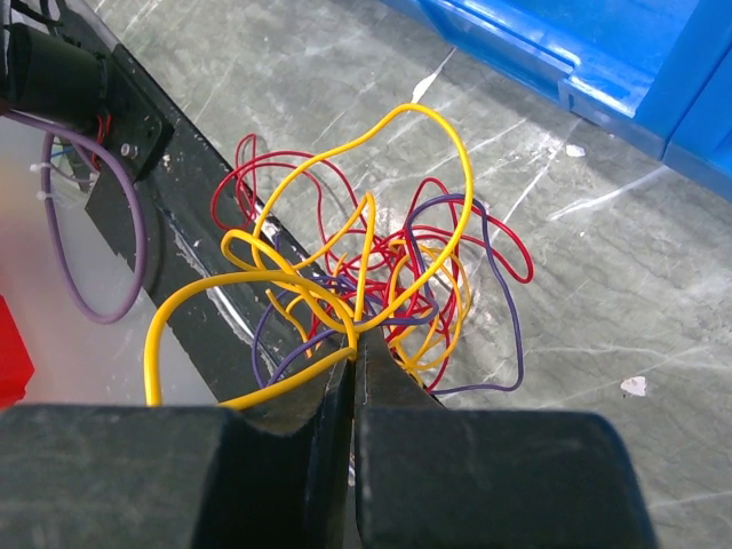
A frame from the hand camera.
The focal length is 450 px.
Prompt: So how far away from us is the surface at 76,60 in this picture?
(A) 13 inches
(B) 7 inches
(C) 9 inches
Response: (A) 13 inches

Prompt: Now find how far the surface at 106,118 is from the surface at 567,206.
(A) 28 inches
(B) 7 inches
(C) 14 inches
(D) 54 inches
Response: (C) 14 inches

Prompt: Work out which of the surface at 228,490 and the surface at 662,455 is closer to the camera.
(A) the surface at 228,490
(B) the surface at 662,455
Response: (A) the surface at 228,490

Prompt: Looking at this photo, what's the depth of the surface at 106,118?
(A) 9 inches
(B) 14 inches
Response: (B) 14 inches

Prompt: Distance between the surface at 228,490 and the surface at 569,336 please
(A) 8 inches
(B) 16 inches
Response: (A) 8 inches

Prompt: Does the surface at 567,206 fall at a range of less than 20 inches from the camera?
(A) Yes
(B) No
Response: (A) Yes

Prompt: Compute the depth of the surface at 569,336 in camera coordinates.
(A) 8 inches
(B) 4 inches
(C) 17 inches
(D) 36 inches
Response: (A) 8 inches

